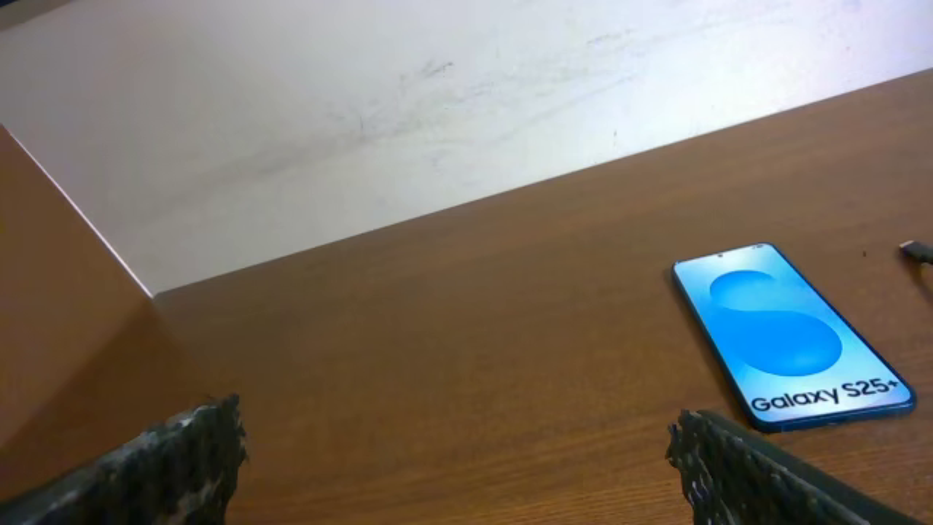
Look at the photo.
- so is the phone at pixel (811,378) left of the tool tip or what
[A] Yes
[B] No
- B
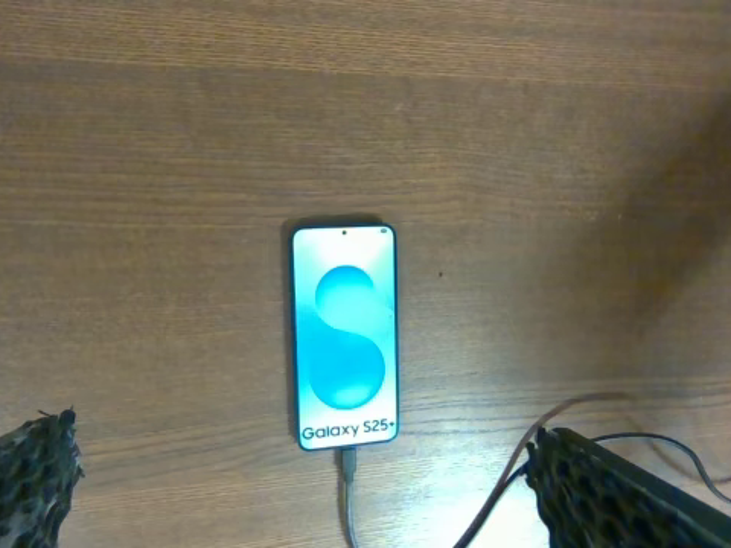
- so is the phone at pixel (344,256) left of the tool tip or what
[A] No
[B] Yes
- A
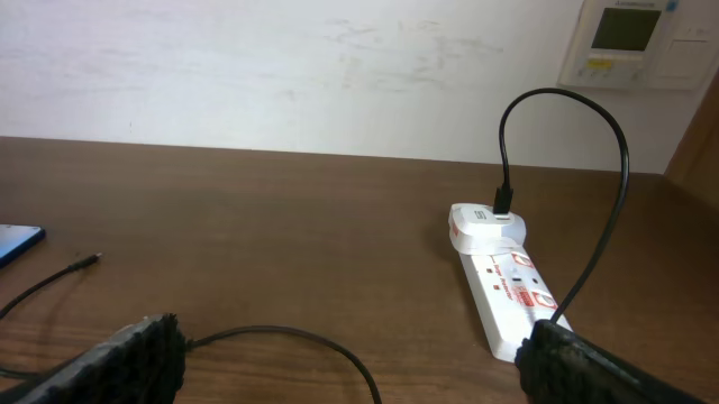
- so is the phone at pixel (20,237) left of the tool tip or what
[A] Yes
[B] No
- A
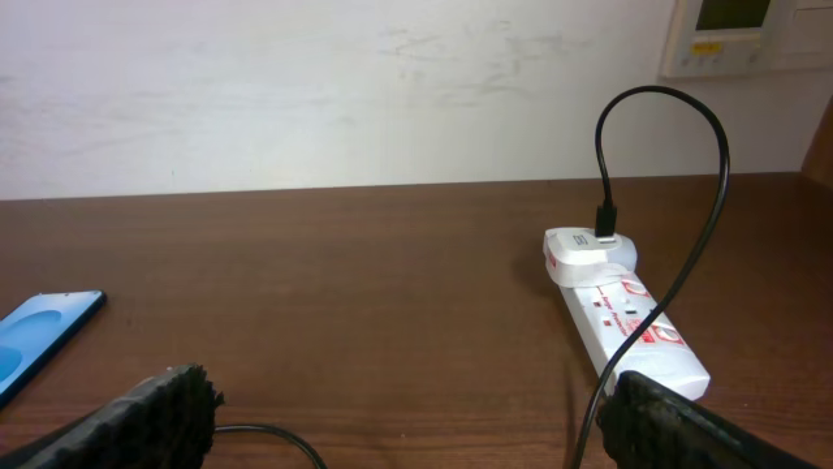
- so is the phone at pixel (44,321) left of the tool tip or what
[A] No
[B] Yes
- B
